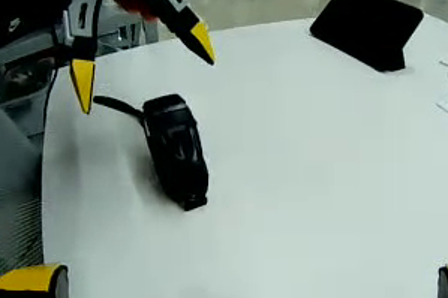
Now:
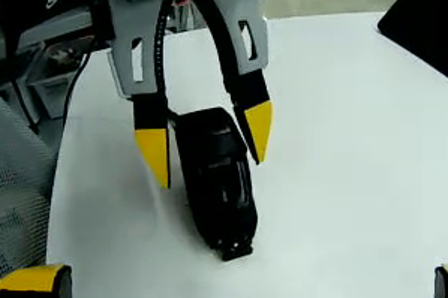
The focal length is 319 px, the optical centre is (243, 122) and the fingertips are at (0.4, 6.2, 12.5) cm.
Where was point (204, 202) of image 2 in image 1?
[167, 165]
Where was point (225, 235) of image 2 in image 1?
[184, 189]
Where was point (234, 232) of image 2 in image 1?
[191, 186]
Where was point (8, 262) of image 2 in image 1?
[4, 263]
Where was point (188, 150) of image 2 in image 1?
[153, 125]
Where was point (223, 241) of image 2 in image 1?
[183, 194]
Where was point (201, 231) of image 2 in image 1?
[166, 190]
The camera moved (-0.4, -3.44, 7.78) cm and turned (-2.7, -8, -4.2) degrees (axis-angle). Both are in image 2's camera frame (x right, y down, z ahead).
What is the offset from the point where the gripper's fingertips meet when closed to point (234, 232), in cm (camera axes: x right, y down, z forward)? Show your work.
Same point in image 1: (191, 186)
Lens distortion: small
Without the rotation = (191, 186) rotated by (2.7, 8, 4.2) degrees = (232, 167)
Disparity in y = 167 - 232 = -65 px
Pixels from centre = 167 - 122 = 45 px
Depth = (focal length × move down - pixels from centre × move ahead) / disparity = (319 × (-3.44) - 45 × 7.78) / (-65) = (-1097.36 - 350.1) / (-65) = -1447.46 / (-65) = 22.3 cm
Right of the camera ≈ -0.7 cm
Down from the camera ≈ 8.1 cm
From the fingertips = (right, down, depth) - fingertips = (-0.7, 8.1, 22.3) - (0.4, 6.2, 12.5) = (-1.1, 1.9, 9.8) cm
Would the fingertips close on that exact spot? no
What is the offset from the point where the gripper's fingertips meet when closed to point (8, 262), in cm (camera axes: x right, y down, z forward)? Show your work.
Same point in image 1: (4, 263)
Lens distortion: too large to triangulate
Depth by eye ≈ 19.4 cm
Right of the camera ≈ -19.8 cm
Down from the camera ≈ 11.8 cm
From the fingertips = (right, down, depth) - fingertips = (-19.8, 11.8, 19.4) - (0.4, 6.2, 12.5) = (-20.2, 5.6, 6.9) cm
Would the fingertips close on that exact spot? no
